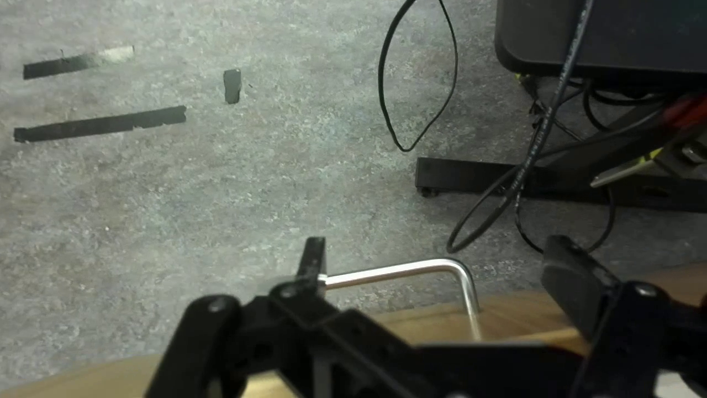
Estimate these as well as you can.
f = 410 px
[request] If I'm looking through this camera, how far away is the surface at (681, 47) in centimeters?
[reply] 21.1
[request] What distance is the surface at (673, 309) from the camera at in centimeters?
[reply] 11.3
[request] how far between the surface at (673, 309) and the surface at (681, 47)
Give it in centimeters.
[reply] 16.7
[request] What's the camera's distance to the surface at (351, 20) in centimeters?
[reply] 104.0
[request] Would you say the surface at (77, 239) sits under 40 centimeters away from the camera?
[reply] no
